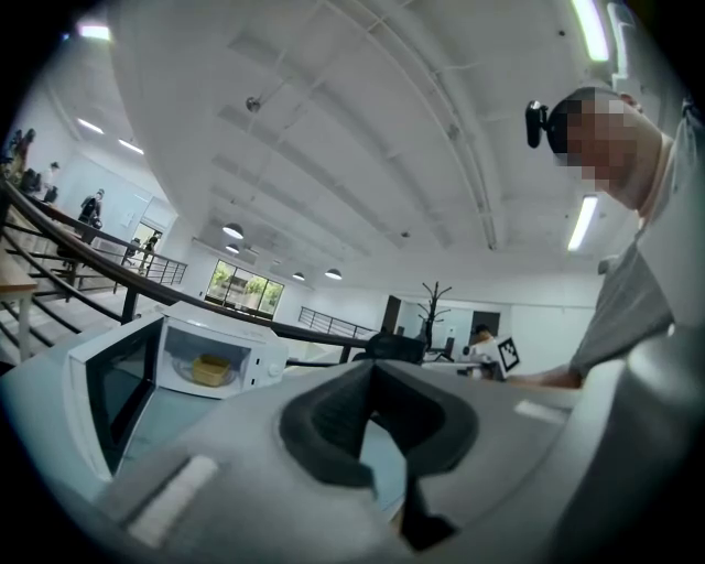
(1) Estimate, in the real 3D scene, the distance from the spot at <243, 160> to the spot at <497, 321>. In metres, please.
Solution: 8.099 metres
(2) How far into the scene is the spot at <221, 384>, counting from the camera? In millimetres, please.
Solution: 435 millimetres
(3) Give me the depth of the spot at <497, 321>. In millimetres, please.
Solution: 4061 millimetres
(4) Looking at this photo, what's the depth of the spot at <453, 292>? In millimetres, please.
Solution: 3952 millimetres
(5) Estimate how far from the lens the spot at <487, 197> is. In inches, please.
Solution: 90.8 inches
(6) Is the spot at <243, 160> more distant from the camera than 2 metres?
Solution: Yep
